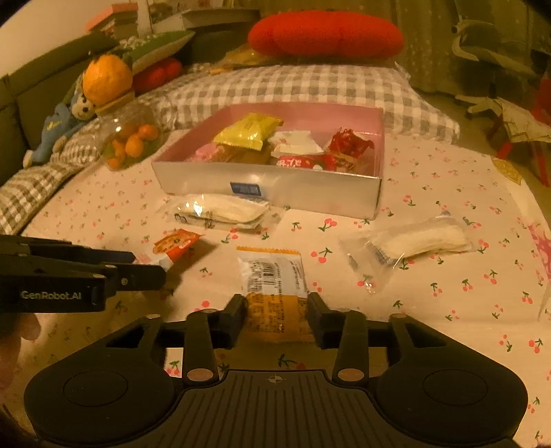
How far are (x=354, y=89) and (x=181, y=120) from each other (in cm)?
33.1

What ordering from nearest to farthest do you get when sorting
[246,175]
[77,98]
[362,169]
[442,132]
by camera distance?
[246,175]
[362,169]
[442,132]
[77,98]

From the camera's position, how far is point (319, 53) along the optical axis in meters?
0.429

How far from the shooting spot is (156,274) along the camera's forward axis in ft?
0.551

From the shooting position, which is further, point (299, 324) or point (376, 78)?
point (376, 78)

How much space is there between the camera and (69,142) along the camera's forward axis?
49.9 cm

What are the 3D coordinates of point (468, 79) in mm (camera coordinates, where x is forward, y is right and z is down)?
(1231, 1438, -1180)

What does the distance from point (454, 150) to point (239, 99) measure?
37.1 cm

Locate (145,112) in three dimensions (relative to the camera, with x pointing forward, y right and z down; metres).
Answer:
(0.396, -0.246, -0.235)

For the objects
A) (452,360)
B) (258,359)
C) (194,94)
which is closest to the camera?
(452,360)

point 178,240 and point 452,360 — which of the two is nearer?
point 452,360

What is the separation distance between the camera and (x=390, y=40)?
1.284ft

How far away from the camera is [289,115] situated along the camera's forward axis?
376mm

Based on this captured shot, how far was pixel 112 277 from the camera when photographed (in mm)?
128

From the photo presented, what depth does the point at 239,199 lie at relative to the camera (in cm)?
24.0

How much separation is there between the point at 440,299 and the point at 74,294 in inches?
8.98

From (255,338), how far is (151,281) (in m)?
0.087

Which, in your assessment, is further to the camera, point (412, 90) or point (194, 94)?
point (194, 94)

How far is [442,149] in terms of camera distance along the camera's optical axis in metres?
0.306

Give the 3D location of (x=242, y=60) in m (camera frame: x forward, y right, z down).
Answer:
(0.509, -0.080, -0.425)

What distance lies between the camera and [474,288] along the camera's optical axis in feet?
0.514

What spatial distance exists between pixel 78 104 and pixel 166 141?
401 millimetres

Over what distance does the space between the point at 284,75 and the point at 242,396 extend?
19.31 inches
